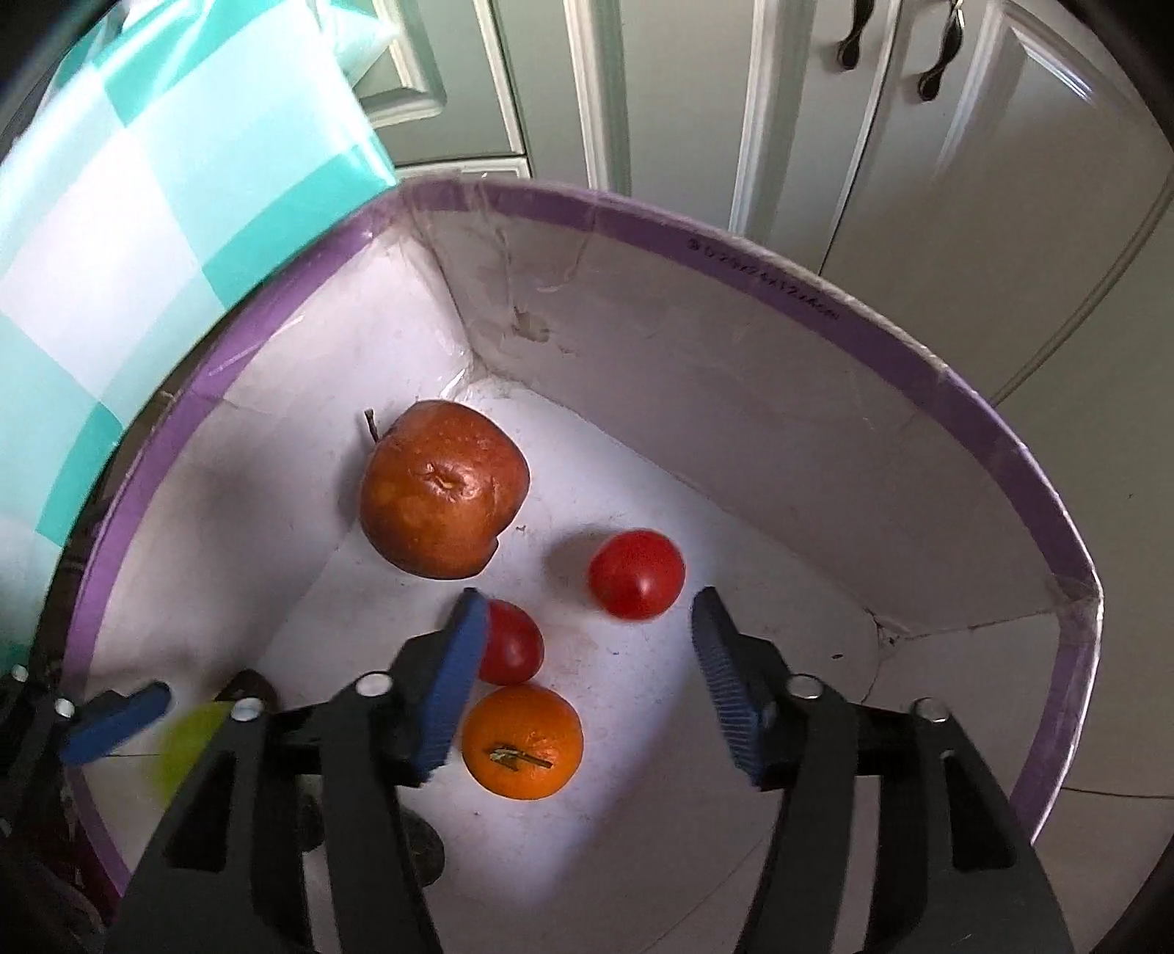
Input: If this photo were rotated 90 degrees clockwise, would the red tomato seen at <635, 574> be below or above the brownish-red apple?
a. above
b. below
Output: b
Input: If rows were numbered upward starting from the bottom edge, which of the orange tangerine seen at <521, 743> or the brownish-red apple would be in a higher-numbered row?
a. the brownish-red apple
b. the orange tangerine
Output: a
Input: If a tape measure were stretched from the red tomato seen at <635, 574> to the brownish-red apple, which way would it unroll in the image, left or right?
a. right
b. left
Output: b
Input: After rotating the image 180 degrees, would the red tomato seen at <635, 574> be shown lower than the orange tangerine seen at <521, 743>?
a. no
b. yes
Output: b
